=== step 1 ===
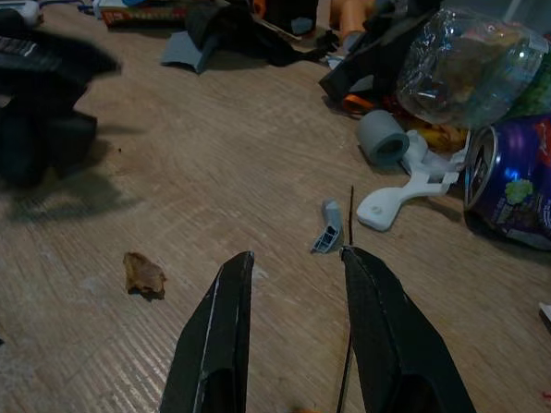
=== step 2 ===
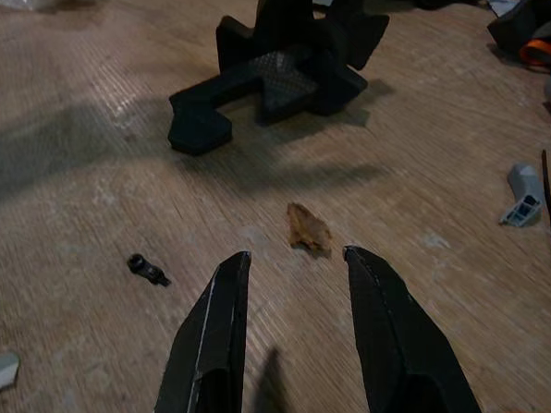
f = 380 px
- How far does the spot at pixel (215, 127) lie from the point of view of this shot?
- ~22.4 cm
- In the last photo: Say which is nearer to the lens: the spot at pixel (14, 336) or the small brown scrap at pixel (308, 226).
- The spot at pixel (14, 336)
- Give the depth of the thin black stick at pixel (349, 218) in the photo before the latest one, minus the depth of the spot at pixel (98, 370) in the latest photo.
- 11.4 cm
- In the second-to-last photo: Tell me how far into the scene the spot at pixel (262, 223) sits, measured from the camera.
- ~23.5 cm
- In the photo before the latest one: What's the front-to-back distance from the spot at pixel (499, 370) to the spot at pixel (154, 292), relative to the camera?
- ~2.5 cm
